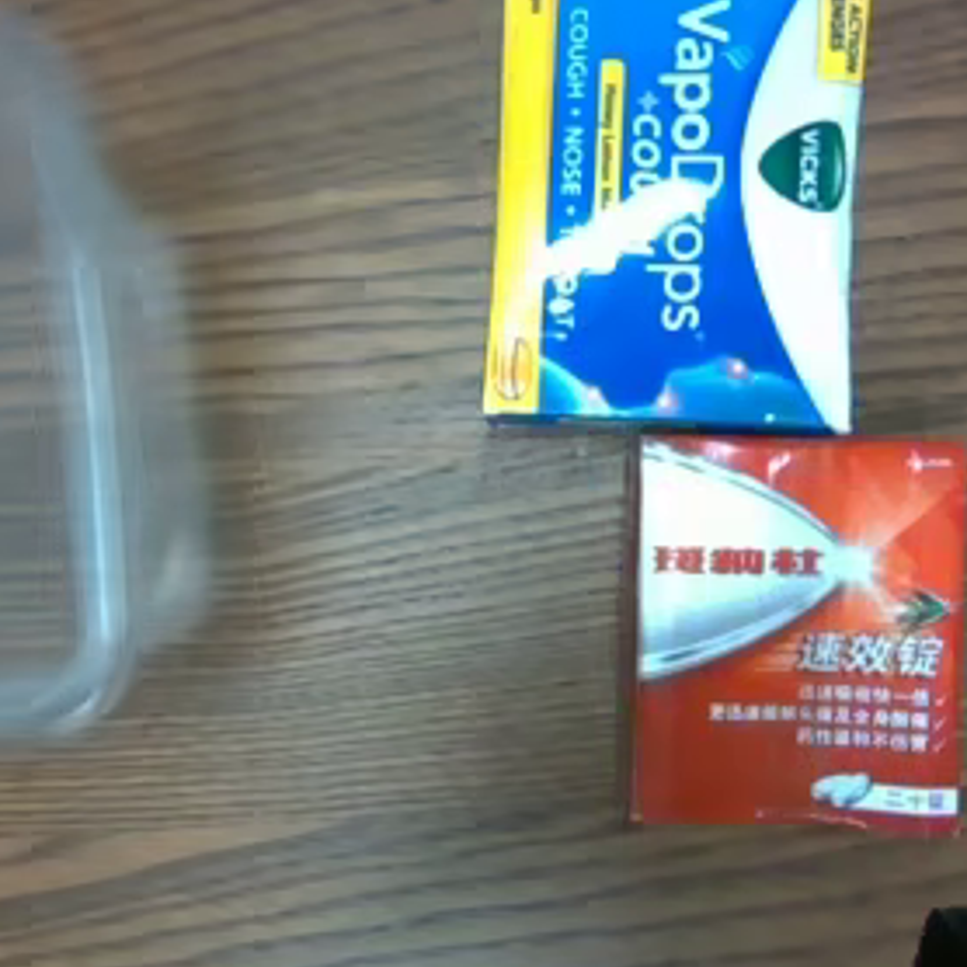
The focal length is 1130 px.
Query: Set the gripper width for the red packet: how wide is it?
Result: 70 millimetres
